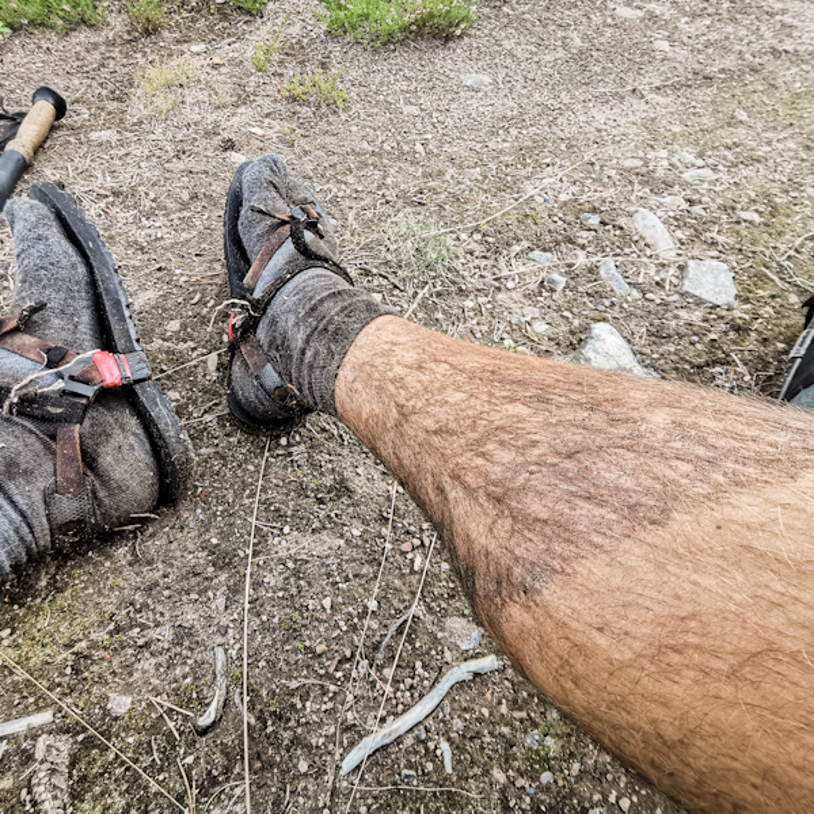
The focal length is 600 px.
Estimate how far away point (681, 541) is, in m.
0.292
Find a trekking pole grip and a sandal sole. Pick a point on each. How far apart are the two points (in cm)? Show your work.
Trekking pole grip: pixel (38, 122), depth ≈ 70.7 cm
Sandal sole: pixel (124, 342), depth ≈ 51.7 cm
Offset in the image plane ≈ 32.9 cm
Depth offset = 70.7 - 51.7 = 19.0 cm
Total distance = √(offset in the image plane² + depth offset²) = √(32.9² + 19.0²) = 38.0 cm
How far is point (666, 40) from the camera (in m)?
0.882
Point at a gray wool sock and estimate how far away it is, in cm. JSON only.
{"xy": [301, 301], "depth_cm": 49.1}
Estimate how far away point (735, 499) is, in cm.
29.1
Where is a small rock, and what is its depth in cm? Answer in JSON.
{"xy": [608, 352], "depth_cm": 58.2}
